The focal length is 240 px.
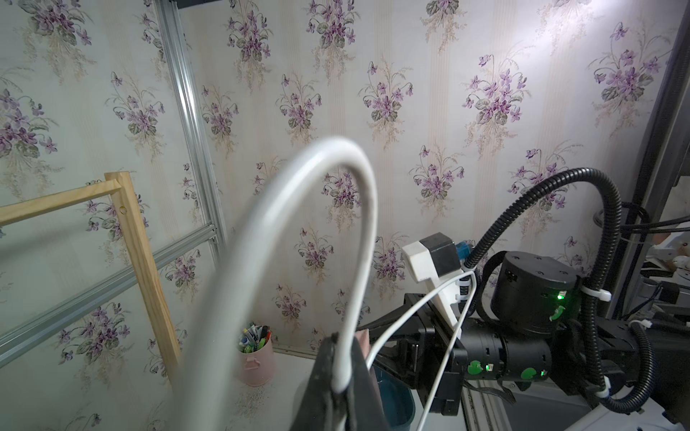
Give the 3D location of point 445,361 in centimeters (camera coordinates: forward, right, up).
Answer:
(21.6, 9.3, -12.4)

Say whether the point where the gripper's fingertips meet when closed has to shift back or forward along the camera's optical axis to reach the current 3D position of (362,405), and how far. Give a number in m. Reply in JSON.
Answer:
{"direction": "back", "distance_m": 0.033}

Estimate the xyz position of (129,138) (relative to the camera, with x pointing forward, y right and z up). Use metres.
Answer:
(0.544, -0.477, 0.157)

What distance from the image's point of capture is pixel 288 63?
590 millimetres

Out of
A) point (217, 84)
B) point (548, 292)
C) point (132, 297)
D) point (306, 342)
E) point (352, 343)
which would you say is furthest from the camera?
point (306, 342)

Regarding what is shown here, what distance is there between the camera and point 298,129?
63.4cm

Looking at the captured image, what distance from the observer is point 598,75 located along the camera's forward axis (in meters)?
0.453

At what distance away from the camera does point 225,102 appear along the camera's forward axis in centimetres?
65.6

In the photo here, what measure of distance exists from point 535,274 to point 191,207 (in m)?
0.783

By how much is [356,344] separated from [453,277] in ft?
0.579

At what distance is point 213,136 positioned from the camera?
27.35 inches

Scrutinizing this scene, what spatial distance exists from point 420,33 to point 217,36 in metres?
0.492

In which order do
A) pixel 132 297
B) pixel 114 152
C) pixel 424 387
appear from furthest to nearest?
pixel 132 297, pixel 114 152, pixel 424 387

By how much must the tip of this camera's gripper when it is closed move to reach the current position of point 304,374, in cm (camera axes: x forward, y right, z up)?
(61.1, -10.5, -39.3)

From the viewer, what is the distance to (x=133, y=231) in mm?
327

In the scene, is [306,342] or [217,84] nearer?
[217,84]

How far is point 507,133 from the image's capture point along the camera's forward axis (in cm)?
52.1

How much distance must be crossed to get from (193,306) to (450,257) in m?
0.759

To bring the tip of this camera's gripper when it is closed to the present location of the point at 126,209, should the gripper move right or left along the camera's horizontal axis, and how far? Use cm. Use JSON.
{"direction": "left", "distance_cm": 28.3}

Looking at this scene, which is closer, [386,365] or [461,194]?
[386,365]

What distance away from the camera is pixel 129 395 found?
1.812ft

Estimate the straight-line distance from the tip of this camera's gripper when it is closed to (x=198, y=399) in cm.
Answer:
5.9

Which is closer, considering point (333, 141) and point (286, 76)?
point (333, 141)

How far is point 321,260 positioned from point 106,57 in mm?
654

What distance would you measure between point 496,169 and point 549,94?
159 mm

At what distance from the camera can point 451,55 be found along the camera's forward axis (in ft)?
1.660

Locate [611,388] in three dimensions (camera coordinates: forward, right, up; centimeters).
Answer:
(22.5, 25.2, -15.4)
